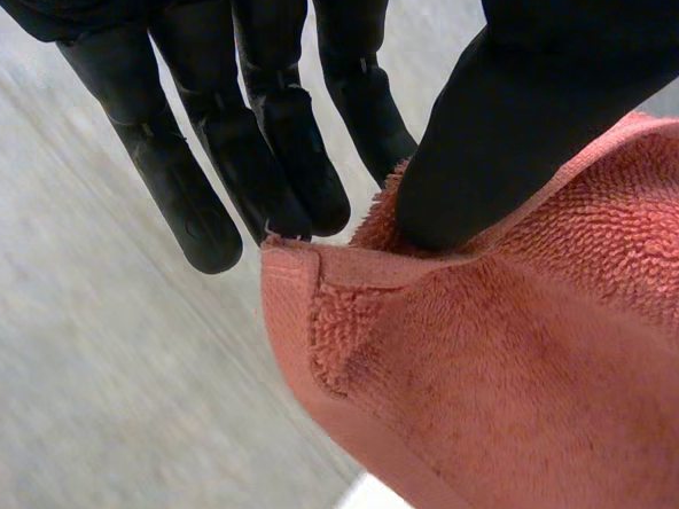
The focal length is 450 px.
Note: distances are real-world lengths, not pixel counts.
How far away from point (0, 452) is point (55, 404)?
6.7cm

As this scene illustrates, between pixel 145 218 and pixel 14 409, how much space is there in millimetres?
271

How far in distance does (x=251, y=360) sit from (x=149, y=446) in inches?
6.25

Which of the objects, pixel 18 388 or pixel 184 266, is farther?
pixel 184 266

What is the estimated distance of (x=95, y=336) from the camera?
54.4 centimetres

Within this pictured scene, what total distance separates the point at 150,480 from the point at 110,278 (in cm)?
25.3

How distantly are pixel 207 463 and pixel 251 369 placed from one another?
0.413 feet

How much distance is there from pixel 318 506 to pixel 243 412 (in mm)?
158

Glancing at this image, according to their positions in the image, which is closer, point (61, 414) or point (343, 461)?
point (61, 414)

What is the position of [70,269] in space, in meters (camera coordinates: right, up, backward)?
(-0.337, -0.019, -0.554)

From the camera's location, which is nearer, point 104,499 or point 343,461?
point 104,499

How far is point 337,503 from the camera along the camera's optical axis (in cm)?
59.7

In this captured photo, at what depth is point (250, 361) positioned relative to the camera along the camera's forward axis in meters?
0.606

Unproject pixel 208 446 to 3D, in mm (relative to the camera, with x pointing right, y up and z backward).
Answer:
(-165, -241, -557)

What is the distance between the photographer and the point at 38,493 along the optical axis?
480 mm

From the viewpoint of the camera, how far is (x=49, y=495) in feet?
1.586

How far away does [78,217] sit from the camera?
22.65 inches

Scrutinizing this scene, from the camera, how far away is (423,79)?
0.888 meters

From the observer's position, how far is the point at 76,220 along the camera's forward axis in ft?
1.881

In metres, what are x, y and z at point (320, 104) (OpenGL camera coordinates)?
(-0.033, 0.257, -0.773)

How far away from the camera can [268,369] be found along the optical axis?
0.614 metres
